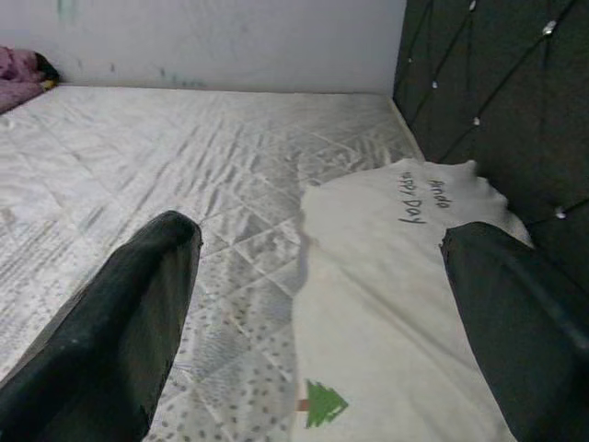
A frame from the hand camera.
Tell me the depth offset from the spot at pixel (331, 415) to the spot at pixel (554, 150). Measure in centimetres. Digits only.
15.8
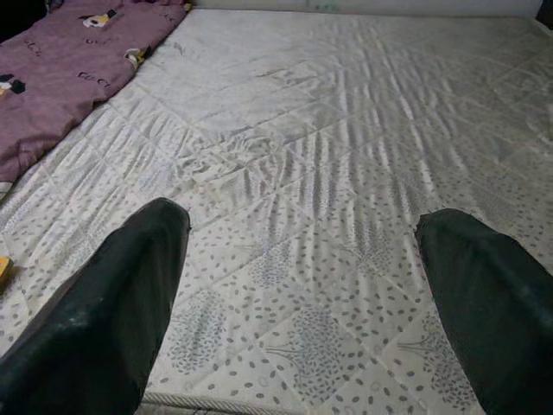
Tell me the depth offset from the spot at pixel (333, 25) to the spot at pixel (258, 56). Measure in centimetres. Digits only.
-19.9
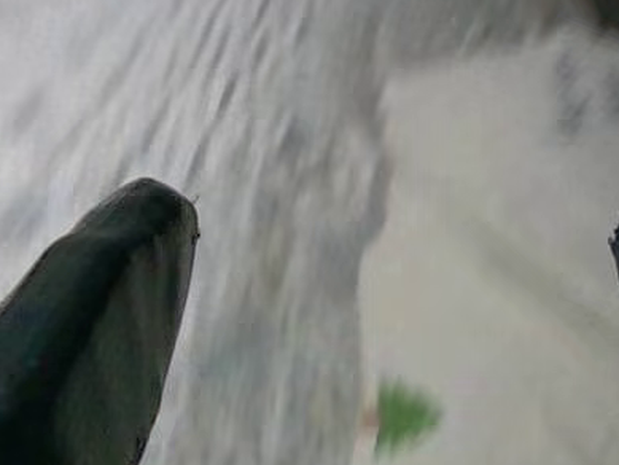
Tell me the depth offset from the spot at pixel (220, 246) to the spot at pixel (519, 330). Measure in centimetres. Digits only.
-25.8
